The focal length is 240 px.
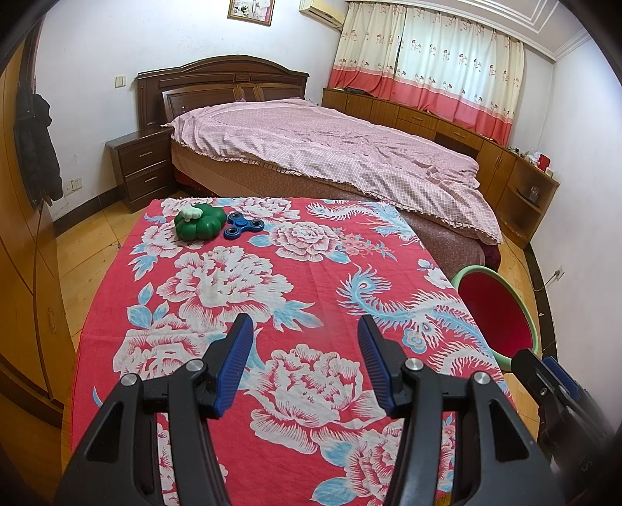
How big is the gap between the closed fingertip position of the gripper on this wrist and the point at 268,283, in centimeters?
19.0

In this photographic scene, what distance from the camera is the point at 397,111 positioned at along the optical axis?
2475mm

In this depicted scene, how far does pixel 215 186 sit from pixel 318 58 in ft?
8.581

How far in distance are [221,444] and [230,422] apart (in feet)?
0.084

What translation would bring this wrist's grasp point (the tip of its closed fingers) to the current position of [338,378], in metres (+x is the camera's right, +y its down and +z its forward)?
(0.031, 0.091, 0.093)

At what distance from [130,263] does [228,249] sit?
0.167 m

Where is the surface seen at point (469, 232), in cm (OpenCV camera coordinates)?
(53.5, -8.4, 65.7)

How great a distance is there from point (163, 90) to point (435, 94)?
121.31 inches

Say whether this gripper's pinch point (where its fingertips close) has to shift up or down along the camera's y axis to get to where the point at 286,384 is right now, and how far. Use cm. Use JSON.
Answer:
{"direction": "down", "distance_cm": 9.2}

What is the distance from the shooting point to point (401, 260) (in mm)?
384

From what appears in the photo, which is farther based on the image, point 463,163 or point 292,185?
point 463,163

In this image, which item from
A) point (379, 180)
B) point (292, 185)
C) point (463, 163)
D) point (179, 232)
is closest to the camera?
point (179, 232)

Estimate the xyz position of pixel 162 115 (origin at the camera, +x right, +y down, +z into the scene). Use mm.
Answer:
(-1133, -1103, 1358)

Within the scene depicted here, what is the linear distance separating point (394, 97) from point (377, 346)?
137.58 inches

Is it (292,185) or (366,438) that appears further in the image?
(292,185)

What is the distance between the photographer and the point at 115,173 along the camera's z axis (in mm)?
1249

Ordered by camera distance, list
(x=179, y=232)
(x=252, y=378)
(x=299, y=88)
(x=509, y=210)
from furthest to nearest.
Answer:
(x=299, y=88) > (x=509, y=210) > (x=179, y=232) > (x=252, y=378)

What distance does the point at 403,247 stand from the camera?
0.415 metres

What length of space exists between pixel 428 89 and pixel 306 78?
161.7 cm

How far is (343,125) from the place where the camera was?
1.684 meters

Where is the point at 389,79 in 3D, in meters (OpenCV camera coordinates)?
(1.100, -2.401, 2.425)

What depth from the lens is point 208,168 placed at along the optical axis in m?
1.193

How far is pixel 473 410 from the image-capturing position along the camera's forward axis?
2.02 inches

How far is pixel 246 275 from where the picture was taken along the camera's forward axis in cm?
31.9

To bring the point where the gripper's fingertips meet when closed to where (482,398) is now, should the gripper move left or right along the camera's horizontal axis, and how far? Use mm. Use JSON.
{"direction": "right", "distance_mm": 58}

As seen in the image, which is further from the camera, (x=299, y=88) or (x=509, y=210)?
(x=299, y=88)

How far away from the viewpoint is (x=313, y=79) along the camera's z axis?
2.580 m
